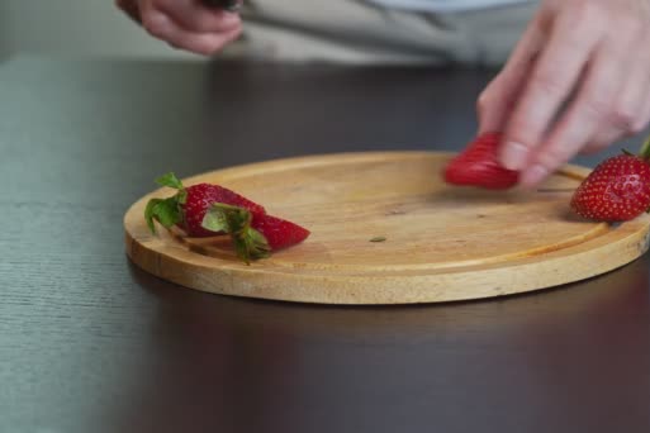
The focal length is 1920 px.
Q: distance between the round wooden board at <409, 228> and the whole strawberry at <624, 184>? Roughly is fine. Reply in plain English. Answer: I get 10 cm.
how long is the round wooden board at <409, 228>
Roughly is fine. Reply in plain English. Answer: I'd put the round wooden board at <409, 228> at 24 cm.
